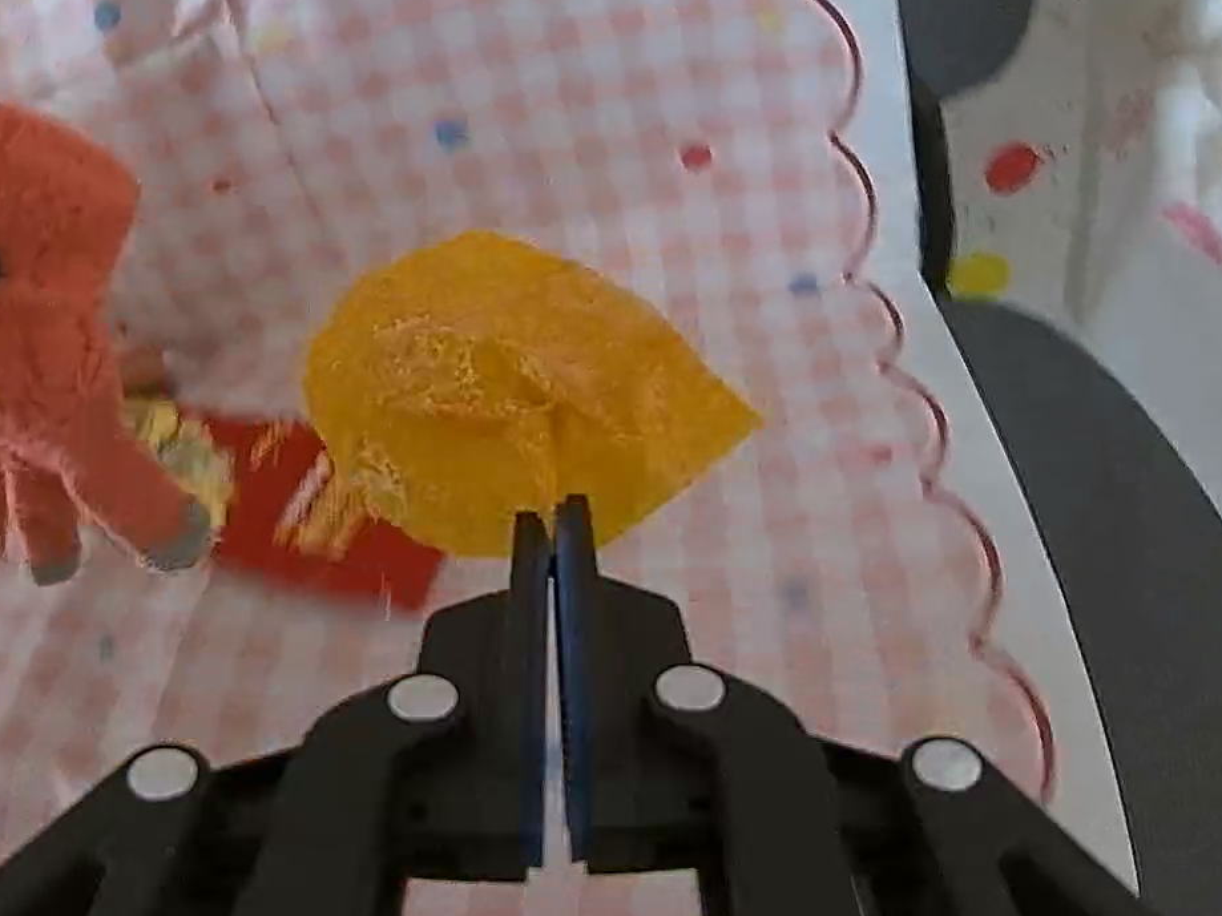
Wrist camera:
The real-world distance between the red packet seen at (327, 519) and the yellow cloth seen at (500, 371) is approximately 19.2 centimeters.
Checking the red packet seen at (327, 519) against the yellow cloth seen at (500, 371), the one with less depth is the yellow cloth.
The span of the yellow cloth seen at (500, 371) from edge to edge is 6.5 centimeters.
